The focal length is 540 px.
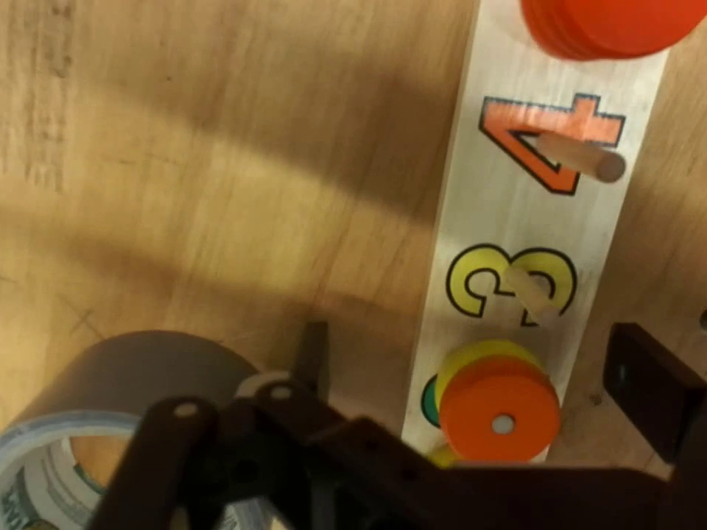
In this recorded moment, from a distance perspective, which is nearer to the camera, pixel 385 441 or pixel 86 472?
pixel 385 441

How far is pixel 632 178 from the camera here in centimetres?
16.9

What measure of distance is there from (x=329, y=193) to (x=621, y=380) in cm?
10.2

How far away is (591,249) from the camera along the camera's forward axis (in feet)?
0.551

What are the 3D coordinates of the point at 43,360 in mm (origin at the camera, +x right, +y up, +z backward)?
(-111, -34, -197)

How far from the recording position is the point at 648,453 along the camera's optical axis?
20.5cm

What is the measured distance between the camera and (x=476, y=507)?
0.075 metres

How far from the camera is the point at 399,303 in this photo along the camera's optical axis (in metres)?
0.186

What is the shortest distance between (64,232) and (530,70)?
0.155m

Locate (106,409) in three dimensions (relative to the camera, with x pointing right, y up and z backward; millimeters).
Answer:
(-67, -39, -149)

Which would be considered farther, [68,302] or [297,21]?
[68,302]

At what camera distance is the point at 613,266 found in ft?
0.589

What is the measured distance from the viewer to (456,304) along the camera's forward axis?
0.576 ft

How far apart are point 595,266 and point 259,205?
10.9 cm

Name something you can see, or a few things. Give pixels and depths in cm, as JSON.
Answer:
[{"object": "yellow block", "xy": [484, 350], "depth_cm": 17.2}, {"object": "orange block", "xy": [499, 409], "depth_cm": 16.2}, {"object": "wooden board", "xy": [520, 213], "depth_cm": 16.5}]

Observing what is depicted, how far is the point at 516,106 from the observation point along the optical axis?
157 millimetres

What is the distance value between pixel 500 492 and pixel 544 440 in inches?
3.45

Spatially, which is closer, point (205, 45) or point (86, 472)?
point (205, 45)
